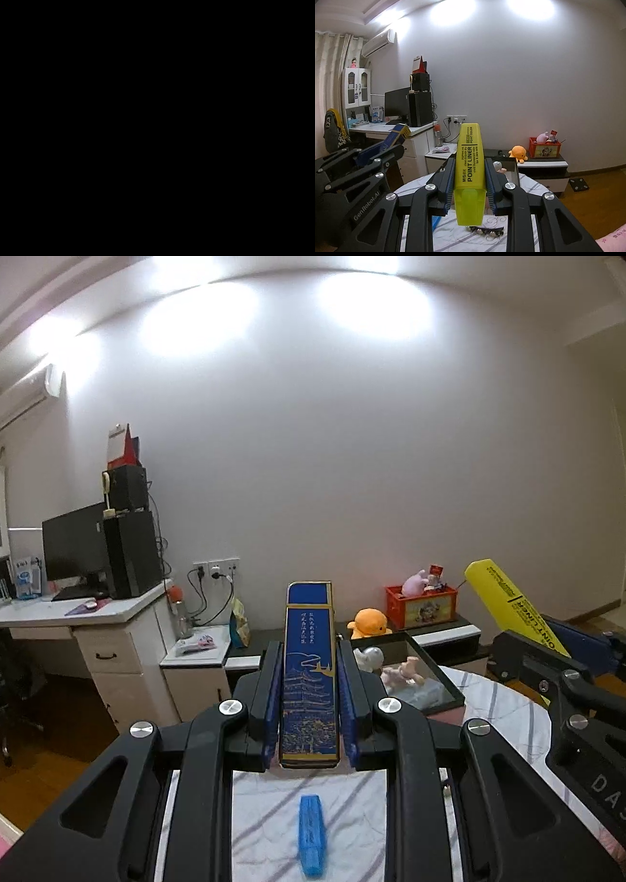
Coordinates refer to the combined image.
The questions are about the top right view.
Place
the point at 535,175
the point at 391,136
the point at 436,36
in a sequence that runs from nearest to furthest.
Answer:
the point at 391,136 < the point at 535,175 < the point at 436,36

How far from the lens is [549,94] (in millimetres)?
1224

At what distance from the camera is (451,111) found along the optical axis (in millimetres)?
1539

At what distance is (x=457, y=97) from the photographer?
1.484 m

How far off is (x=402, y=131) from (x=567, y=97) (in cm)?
158.9

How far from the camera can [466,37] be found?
130.2cm

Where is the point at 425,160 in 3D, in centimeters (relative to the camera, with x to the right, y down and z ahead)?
(-47.3, 36.1, 130.8)

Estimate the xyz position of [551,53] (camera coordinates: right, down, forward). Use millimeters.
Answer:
(909, -815, 1112)

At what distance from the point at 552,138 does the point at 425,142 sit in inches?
53.58

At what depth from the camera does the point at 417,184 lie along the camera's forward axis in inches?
16.52

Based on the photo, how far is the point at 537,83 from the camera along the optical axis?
1236 mm

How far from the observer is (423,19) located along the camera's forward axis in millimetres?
1363

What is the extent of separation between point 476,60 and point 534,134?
3.385ft

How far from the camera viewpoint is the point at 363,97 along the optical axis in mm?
1721

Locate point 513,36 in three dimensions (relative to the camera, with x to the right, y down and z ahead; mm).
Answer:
(475, -1003, 1178)

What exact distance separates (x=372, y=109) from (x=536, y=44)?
2.633 m

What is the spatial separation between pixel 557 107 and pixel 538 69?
46.5cm

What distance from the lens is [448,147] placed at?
138.9 centimetres

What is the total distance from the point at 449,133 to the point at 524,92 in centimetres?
97.9

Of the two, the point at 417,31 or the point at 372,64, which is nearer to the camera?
the point at 417,31

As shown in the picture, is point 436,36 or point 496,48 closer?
point 496,48

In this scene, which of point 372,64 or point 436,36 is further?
point 372,64

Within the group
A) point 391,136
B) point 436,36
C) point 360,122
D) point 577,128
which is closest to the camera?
point 391,136
